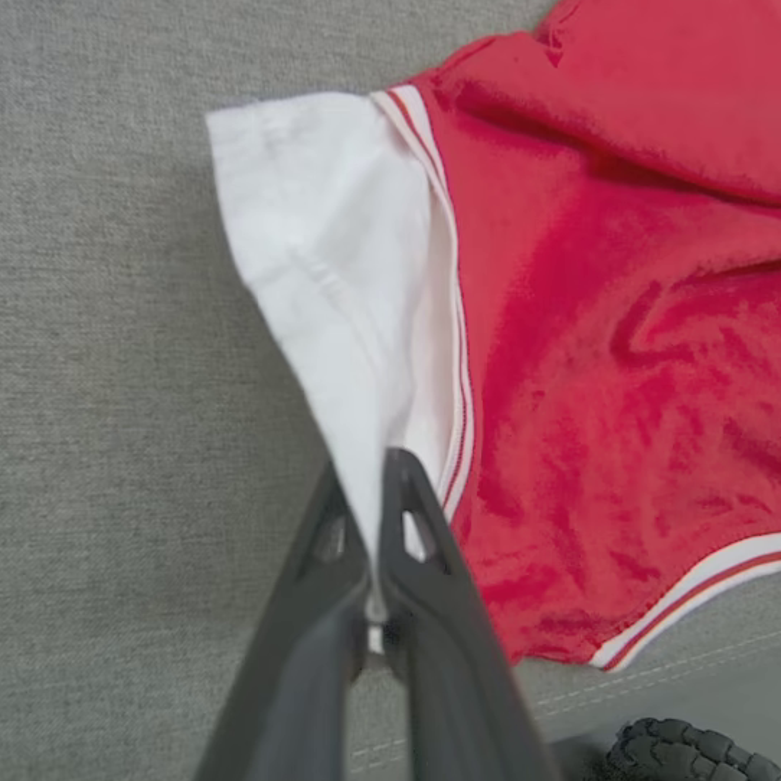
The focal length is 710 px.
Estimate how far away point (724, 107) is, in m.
0.257
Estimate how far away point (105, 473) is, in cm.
17.4
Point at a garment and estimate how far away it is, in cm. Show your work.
Position in the image: (698, 335)
Opposite edges: (529, 32), (770, 574)
Span in pixels = √((770 − 529)² + (574 − 32)²) = 593 px
Real span ≈ 21.0 cm
Depth = focal length × real span / span in pixels = 710 × 21.0 / 593 = 25.1 cm
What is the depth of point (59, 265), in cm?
17.4
